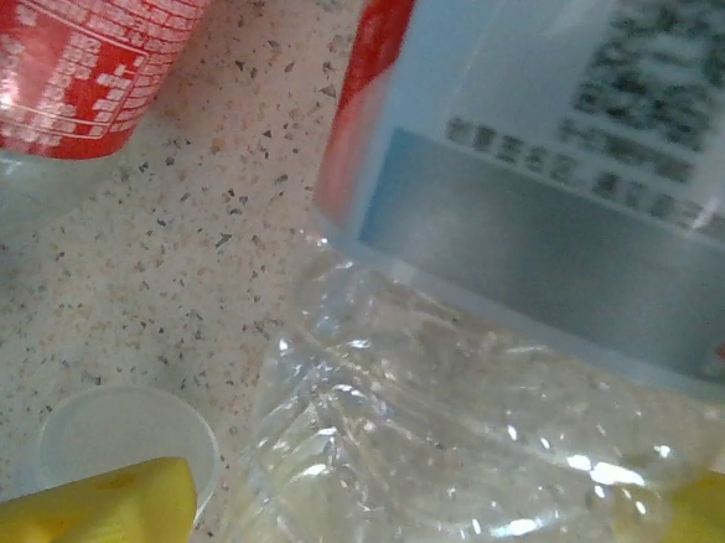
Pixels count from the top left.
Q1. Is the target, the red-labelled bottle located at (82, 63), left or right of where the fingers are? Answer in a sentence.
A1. Compared with the jaws, the red-labelled bottle located at (82, 63) is off to the left.

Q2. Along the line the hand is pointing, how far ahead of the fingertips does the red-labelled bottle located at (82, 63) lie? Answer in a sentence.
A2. To be level with the red-labelled bottle located at (82, 63), the gripper must still advance 0.014 meters.

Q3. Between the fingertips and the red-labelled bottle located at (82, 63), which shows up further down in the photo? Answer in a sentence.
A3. In the photo, the fingertips appear further down.

